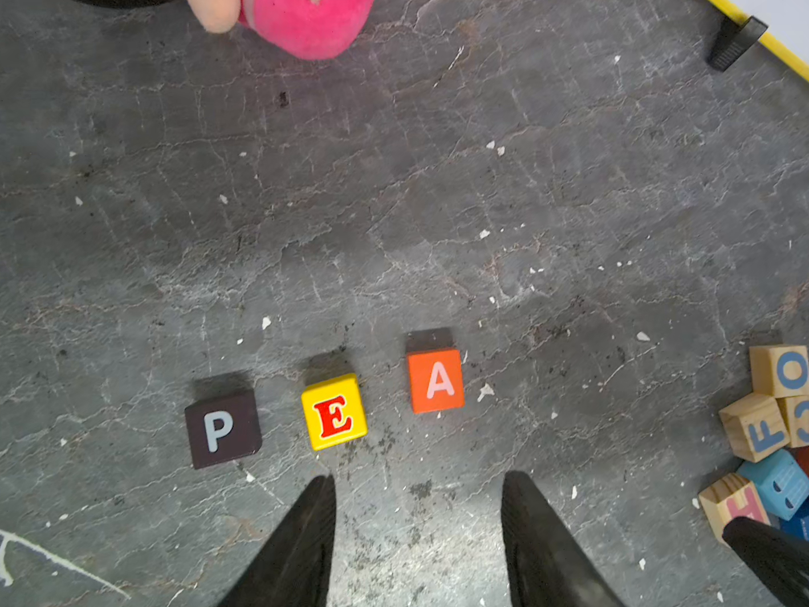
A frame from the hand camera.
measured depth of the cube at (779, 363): 24.8 cm
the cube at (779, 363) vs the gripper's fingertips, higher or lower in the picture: higher
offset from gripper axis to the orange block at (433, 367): 0.8 cm to the right, 4.6 cm down
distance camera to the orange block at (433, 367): 21.2 cm
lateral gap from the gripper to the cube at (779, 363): 23.4 cm to the right
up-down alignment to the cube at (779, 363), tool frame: 6.7 cm down
